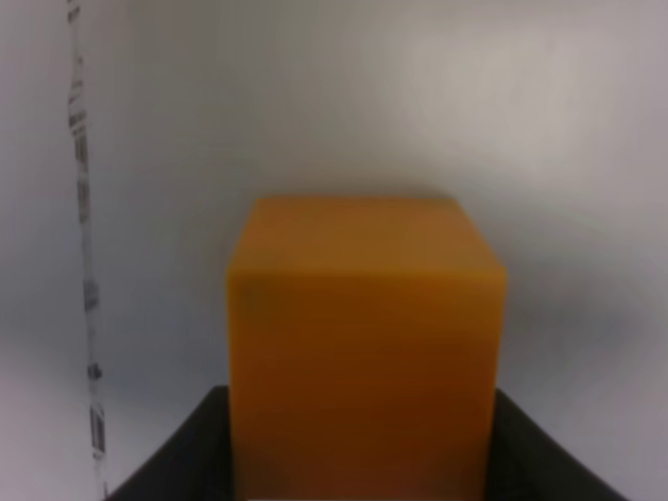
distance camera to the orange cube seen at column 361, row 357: 97 millimeters
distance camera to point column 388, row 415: 100 millimeters
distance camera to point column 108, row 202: 143 millimeters
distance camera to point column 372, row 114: 135 millimeters
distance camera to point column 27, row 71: 135 millimeters
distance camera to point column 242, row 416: 99 millimeters
